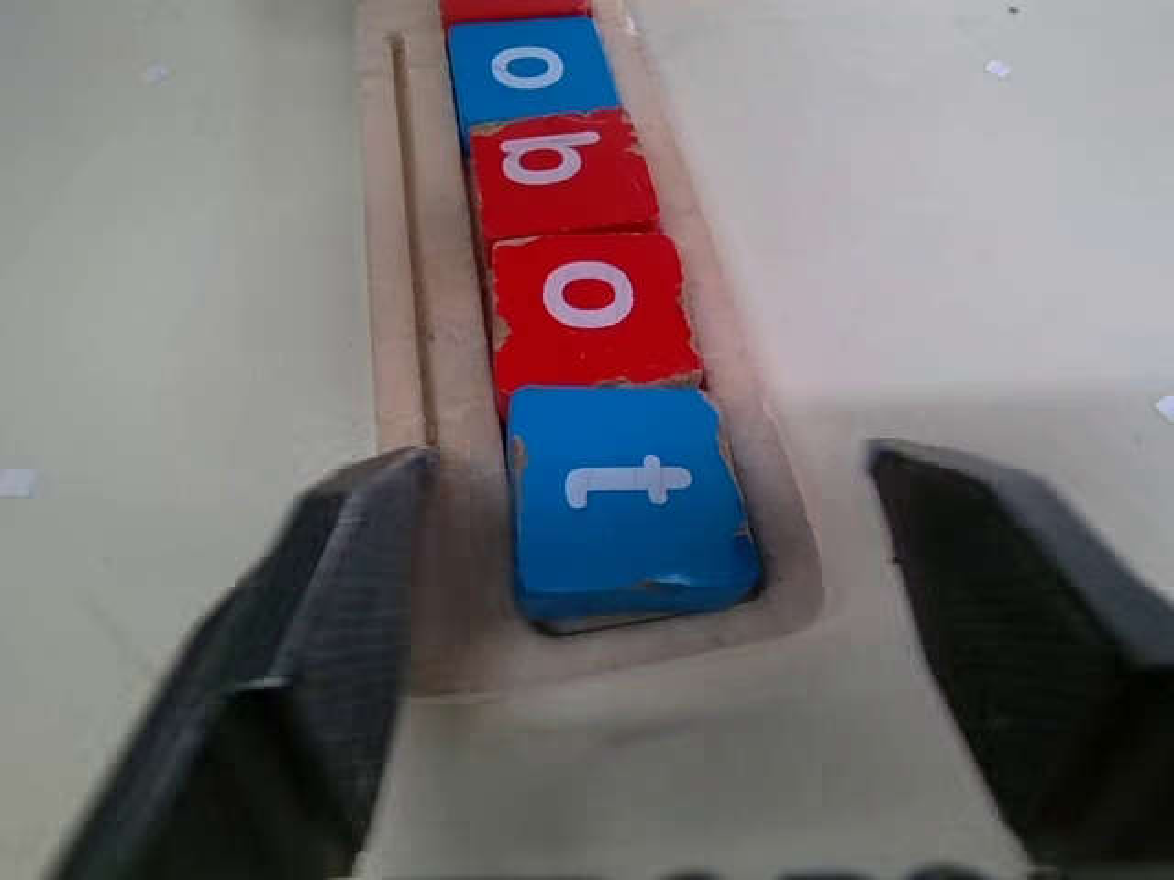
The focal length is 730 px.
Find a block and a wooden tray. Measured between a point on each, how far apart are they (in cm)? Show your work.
Block: pixel (630, 514), depth: about 9.3 cm
Wooden tray: pixel (474, 651), depth: about 9.4 cm
Offset across the image: about 2.7 cm
Depth offset = 9.4 - 9.3 = 0.1 cm
Straight-line distance = sqrt(offset across the image^2 + depth offset^2) = sqrt(2.7^2 + 0.1^2) = 2.7 cm
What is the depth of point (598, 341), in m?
0.109
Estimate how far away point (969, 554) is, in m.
0.076
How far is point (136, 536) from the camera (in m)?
0.108
